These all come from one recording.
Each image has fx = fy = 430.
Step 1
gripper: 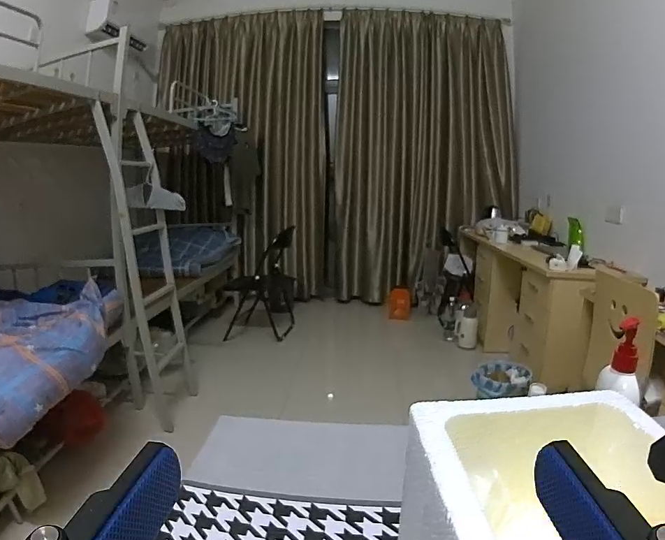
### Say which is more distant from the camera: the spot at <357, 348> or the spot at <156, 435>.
The spot at <357, 348>

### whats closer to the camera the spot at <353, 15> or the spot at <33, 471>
The spot at <33, 471>

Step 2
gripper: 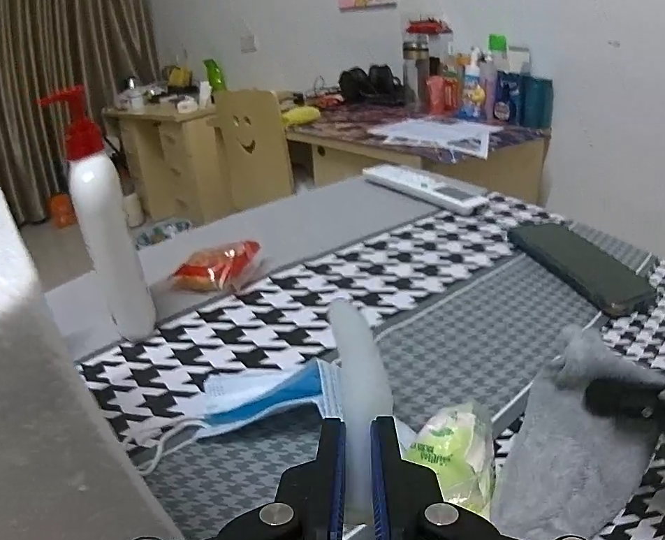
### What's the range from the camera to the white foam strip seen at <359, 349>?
14 cm

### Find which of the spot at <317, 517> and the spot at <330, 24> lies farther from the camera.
The spot at <330, 24>

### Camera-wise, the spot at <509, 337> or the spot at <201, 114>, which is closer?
The spot at <509, 337>

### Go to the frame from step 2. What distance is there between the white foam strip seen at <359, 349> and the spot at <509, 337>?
19 cm

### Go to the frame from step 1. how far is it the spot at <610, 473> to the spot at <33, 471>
168 cm

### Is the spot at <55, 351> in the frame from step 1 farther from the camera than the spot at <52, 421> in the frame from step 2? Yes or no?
Yes

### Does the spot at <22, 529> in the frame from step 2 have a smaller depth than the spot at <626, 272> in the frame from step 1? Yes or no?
Yes

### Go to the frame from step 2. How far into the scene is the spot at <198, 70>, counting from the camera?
262 cm

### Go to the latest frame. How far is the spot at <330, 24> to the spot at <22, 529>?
184 cm

